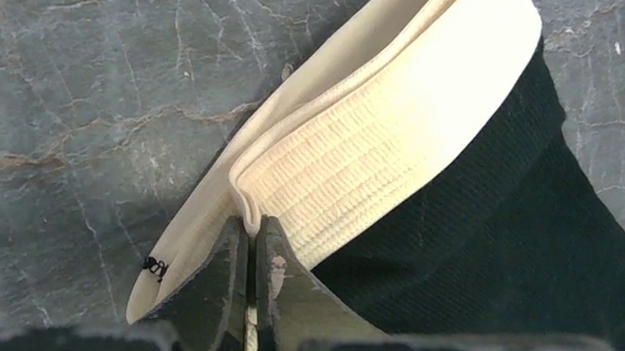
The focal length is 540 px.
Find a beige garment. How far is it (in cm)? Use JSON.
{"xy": [388, 100], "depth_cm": 14.1}
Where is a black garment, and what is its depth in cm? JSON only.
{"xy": [500, 255], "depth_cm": 19.9}
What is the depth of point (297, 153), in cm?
14.4
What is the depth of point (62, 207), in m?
0.13
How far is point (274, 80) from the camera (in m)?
0.16
